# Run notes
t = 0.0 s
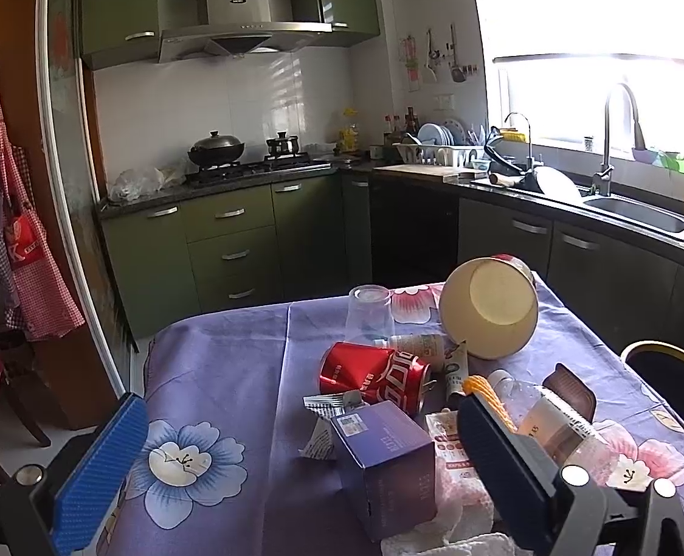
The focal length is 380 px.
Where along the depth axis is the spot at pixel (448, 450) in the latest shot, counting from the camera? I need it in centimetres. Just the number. 28.5
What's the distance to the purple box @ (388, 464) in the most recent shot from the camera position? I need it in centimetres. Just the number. 21.7
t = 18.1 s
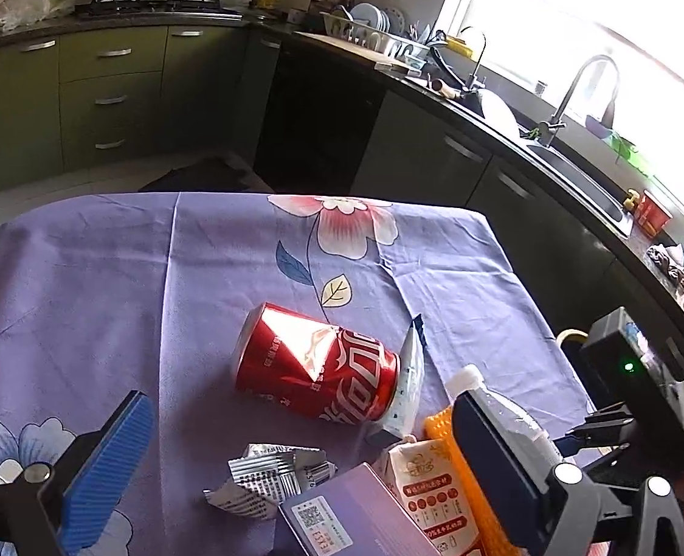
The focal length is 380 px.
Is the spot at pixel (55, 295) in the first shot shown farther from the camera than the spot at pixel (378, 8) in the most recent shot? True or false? false
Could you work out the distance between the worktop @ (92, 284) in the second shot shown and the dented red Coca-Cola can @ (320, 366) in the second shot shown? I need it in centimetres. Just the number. 21.1
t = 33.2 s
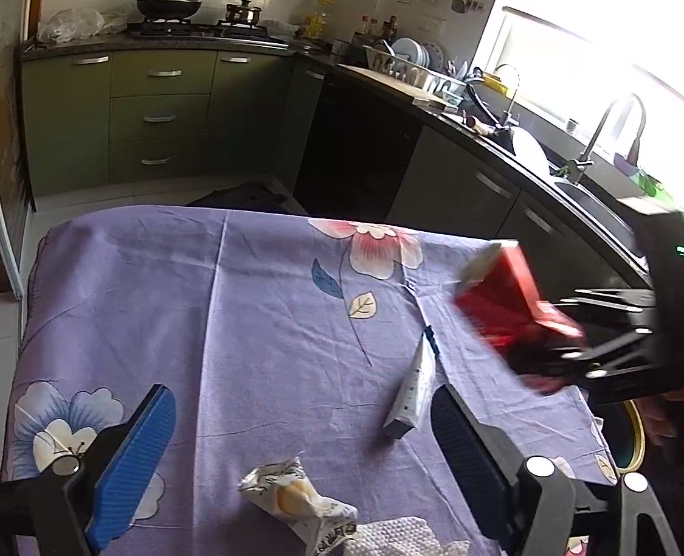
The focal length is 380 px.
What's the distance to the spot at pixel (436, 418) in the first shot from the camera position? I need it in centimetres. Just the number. 32.7
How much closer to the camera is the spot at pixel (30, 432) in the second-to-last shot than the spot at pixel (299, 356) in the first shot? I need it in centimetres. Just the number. 31.3
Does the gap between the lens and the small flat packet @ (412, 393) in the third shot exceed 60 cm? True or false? false
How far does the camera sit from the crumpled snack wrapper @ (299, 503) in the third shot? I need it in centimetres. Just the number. 20.1
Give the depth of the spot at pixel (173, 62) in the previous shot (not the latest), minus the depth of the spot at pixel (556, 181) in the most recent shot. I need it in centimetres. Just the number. 27.8
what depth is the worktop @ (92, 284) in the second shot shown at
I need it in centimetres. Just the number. 27.2
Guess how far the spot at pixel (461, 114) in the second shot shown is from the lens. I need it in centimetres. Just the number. 90.6
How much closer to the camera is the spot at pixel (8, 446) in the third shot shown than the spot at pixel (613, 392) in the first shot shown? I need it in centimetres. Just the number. 18.4
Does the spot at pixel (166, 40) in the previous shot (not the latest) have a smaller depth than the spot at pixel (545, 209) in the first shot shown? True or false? false
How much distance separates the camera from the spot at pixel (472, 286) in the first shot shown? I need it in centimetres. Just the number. 44.6
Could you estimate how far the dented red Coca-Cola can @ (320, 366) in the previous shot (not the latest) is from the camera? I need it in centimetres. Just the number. 23.7
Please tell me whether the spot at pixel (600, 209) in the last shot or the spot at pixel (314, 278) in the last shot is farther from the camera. spot at pixel (600, 209) in the last shot
